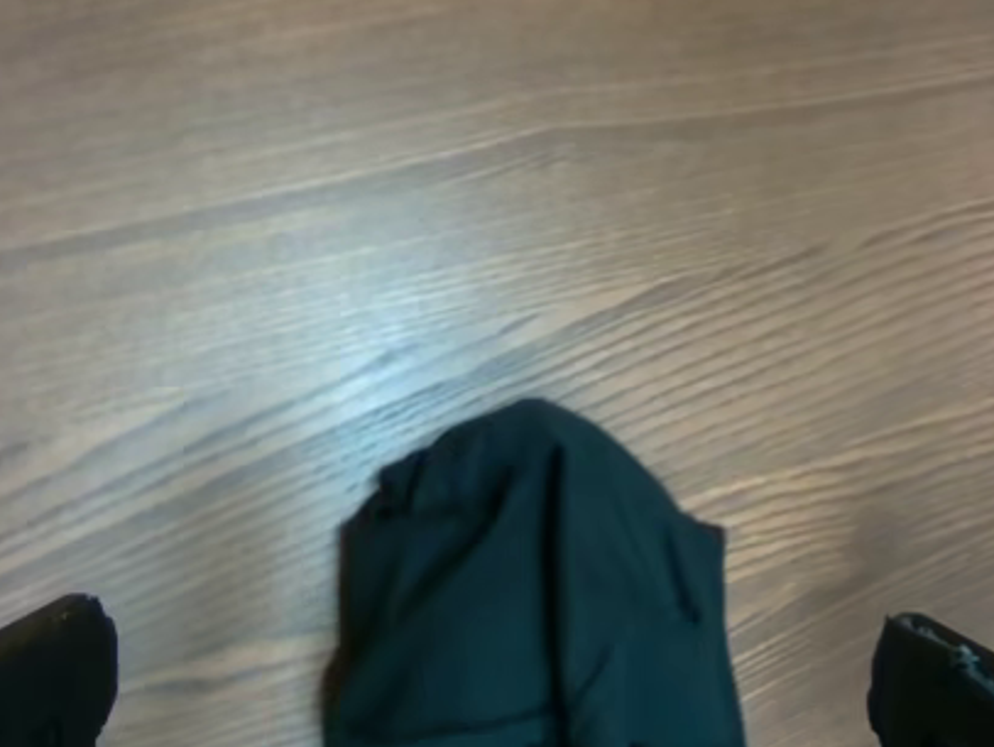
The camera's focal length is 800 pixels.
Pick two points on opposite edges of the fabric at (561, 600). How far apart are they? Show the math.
Physical size ≈ 18.6 cm
Endpoints: (341, 600), (721, 600)
Size in pixels = 721 − 341 = 380 px
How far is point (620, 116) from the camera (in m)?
0.472
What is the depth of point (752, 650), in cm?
43.9
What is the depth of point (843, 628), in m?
0.454
